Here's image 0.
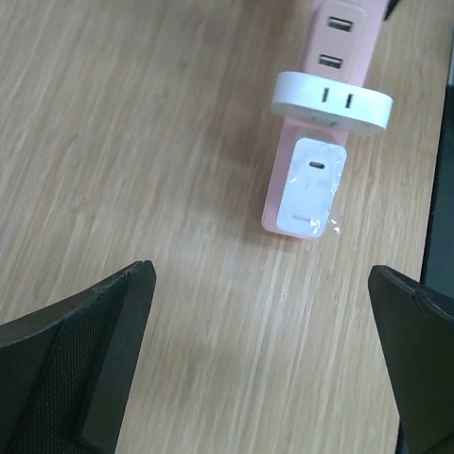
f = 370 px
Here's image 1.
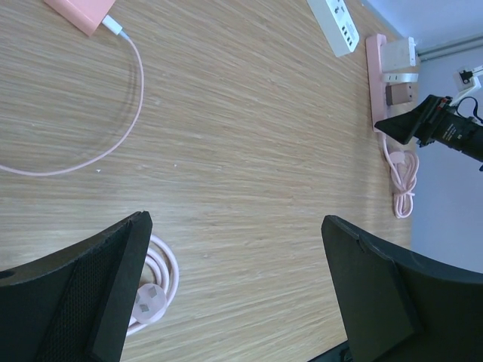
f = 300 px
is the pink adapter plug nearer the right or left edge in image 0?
right

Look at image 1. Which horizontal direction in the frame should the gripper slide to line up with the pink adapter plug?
left

